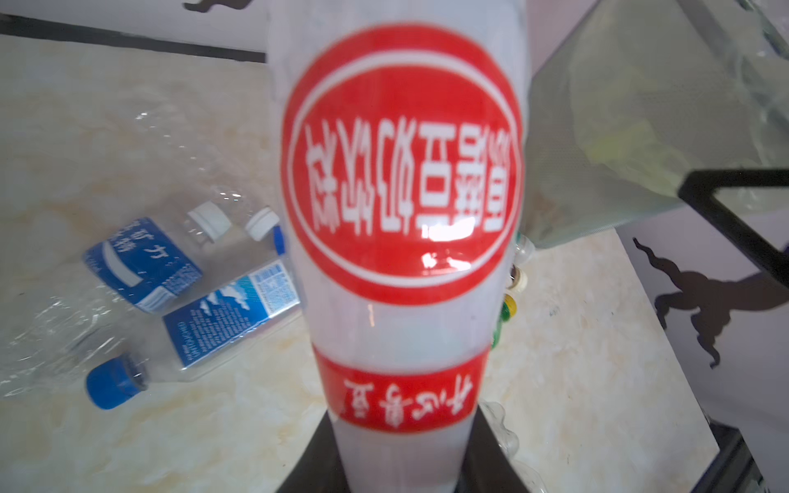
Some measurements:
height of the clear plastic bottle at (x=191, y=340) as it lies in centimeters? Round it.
About 6 cm
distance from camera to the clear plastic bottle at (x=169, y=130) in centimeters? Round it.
About 30 cm
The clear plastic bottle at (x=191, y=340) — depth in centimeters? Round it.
About 20 cm
